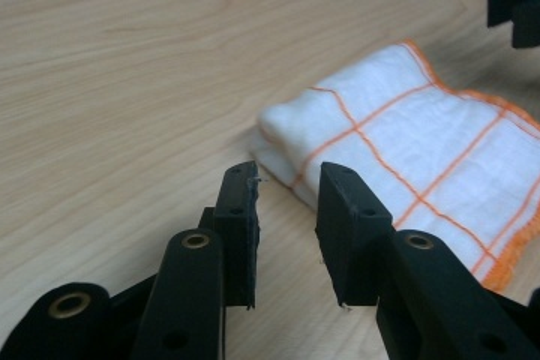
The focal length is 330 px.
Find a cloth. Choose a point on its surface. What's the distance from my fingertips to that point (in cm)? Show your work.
Where the fingertips would meet: pixel (285, 201), depth ≈ 11.4 cm
Cloth: pixel (467, 170), depth ≈ 15.7 cm
Ahead = object depth − fingertip depth = 15.7 − 11.4 = 4.3 cm
Right of the fingertips ≈ 9.2 cm
Down from the fingertips ≈ -1.2 cm
Straight-line distance = √(ahead² + right² + down²) = √(4.3² + 9.2² + (-1.2)²) = 10.2 cm
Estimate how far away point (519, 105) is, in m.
0.234
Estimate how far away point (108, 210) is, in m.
0.138
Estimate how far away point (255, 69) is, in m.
0.208
